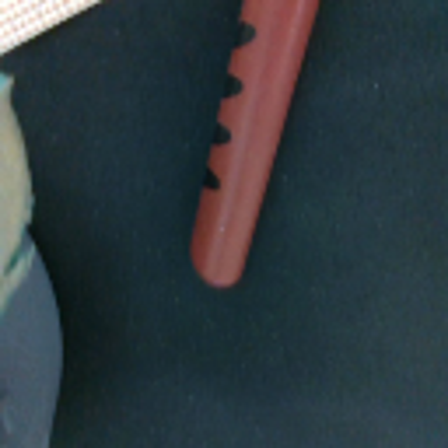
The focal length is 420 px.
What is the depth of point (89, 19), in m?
0.141
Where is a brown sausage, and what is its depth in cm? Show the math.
Position in the image: (267, 61)
Edges: (219, 130), (273, 146)
Size in the image = √((273 − 219)² + (146 − 130)²) = 56 px
True size ≈ 1.7 cm
Distance = focal length × true size / size in the image = 420 × 1.7 / 56 = 12.8 cm
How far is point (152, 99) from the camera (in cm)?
14.9
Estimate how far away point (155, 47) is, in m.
0.144
